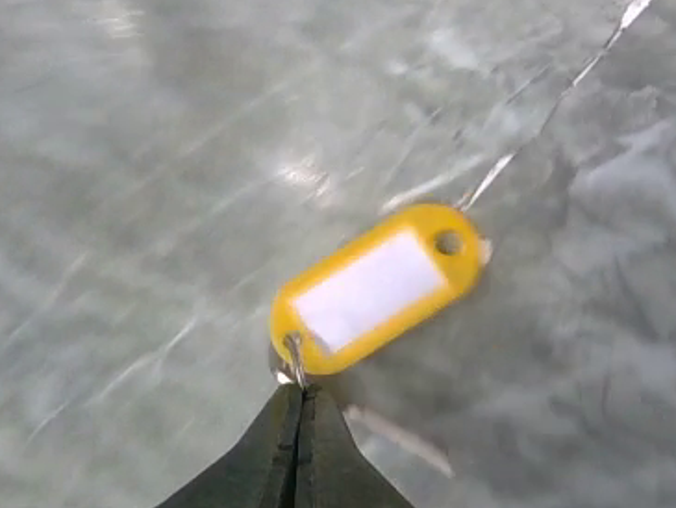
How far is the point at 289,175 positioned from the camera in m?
0.168

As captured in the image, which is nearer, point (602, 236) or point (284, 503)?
point (284, 503)

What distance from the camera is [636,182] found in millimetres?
149

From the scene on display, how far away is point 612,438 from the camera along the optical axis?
16.4 centimetres

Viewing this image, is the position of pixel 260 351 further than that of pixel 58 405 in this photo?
No

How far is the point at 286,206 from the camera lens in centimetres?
17.0

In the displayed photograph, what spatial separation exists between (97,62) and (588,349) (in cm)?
13.0

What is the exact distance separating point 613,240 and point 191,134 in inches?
3.80

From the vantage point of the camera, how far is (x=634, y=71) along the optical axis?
0.144 m

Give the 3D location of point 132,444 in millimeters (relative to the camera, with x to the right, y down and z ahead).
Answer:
(-58, 54, 201)

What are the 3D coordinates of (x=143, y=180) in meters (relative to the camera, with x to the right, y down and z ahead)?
(-0.047, -0.018, 0.178)

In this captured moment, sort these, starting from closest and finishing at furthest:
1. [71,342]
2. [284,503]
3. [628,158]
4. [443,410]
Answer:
[284,503]
[628,158]
[443,410]
[71,342]

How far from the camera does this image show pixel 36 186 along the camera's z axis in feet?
0.611

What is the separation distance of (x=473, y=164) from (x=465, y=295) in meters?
0.029

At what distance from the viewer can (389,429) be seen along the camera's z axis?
17.9 centimetres

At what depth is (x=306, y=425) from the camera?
4.62 inches

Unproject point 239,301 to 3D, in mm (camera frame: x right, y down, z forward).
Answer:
(-24, 12, 180)

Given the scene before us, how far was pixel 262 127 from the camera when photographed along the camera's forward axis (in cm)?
16.6

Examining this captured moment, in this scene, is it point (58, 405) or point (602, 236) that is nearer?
point (602, 236)

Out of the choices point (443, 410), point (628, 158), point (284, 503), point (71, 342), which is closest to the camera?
point (284, 503)

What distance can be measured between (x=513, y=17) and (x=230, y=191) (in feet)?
0.237

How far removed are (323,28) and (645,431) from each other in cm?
11.3
